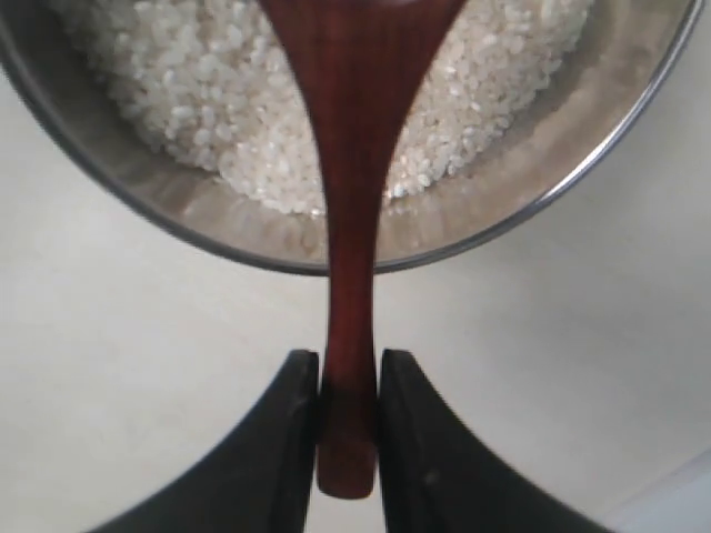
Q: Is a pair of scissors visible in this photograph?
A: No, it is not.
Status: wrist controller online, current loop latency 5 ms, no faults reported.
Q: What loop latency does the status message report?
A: 5 ms
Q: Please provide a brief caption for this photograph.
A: Gripper holding a utensil above white grains
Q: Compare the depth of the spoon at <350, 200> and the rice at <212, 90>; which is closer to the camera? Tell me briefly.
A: It looks like the spoon is nearer.
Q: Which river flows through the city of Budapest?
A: The Danube flows through Budapest.
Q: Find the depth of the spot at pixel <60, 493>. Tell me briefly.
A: The depth is 267mm.
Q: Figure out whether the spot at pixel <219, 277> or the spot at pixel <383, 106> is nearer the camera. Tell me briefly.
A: The spot at pixel <383, 106> is closest.
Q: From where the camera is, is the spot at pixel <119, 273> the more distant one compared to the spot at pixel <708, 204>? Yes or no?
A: No.
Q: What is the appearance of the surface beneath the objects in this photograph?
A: The surface is plain, smooth and pale in colour.
